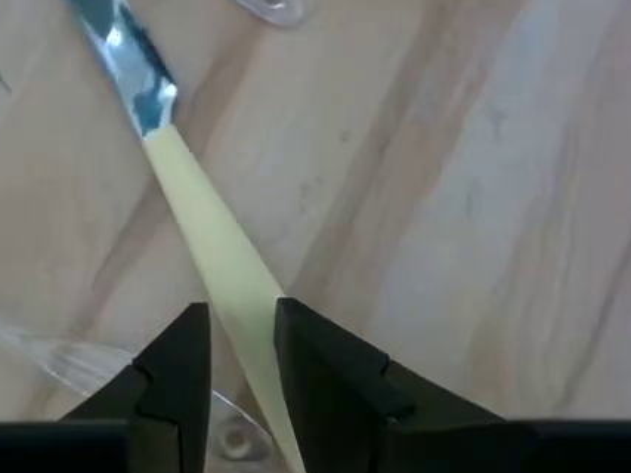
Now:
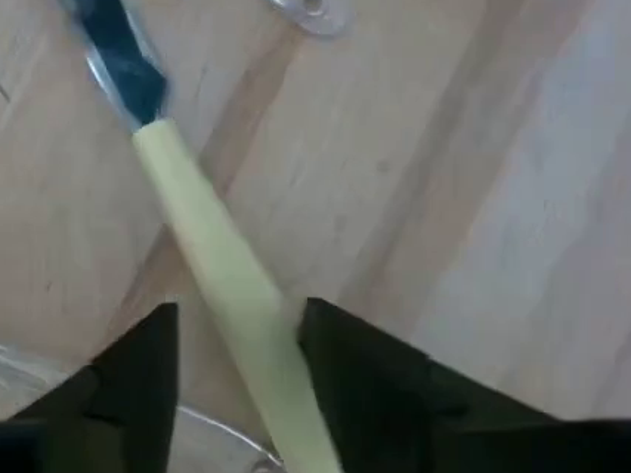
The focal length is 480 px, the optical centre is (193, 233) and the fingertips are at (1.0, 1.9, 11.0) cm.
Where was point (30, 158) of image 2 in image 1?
[25, 139]
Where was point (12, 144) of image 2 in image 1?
[11, 128]
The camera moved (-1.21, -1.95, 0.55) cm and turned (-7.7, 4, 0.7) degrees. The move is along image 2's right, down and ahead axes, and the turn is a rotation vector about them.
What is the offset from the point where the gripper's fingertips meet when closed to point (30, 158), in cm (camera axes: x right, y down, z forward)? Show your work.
Same point in image 1: (25, 139)
Lens distortion: small
Without the rotation = (25, 139) rotated by (7.7, -4, -0.7) degrees = (-22, 68)
Parallax in y = 68 - 158 = -90 px
Pixels from centre = 68 - 233 = -165 px
Depth = (focal length * move down - pixels from centre * move ahead) / parallax = (480 * (-1.95) - (-165) * 0.55) / (-90) = (-936 - (-90.75)) / (-90) = -845.25 / (-90) = 9.4 cm
Right of the camera = (x - centre x) * depth / focal length = (30 - 193) * 9.4 / 480 = -3.2 cm
Down from the camera = (y - centre y) * depth / focal length = (158 - 233) * 9.4 / 480 = -1.5 cm
Offset = (right, down, depth) - fingertips = (-3.2, -1.5, 9.4) - (1.0, 1.9, 11.0) = (-4.2, -3.4, -1.6) cm
Would the fingertips close on that exact spot? no
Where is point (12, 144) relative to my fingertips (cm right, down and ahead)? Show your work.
Same point in image 1: (11, 128)
Lens distortion: small
Without the rotation = (11, 128) rotated by (7.7, -4, -0.7) degrees = (-39, 56)
Parallax in y = 56 - 144 = -88 px
Pixels from centre = 56 - 233 = -177 px
Depth = (focal length * move down - pixels from centre * move ahead) / parallax = (480 * (-1.95) - (-177) * 0.55) / (-88) = (-936 - (-97.35)) / (-88) = -838.65 / (-88) = 9.5 cm
Right of the camera = (x - centre x) * depth / focal length = (12 - 193) * 9.5 / 480 = -3.6 cm
Down from the camera = (y - centre y) * depth / focal length = (144 - 233) * 9.5 / 480 = -1.8 cm
Offset = (right, down, depth) - fingertips = (-3.6, -1.8, 9.5) - (1.0, 1.9, 11.0) = (-4.6, -3.7, -1.5) cm
Would the fingertips close on that exact spot? no
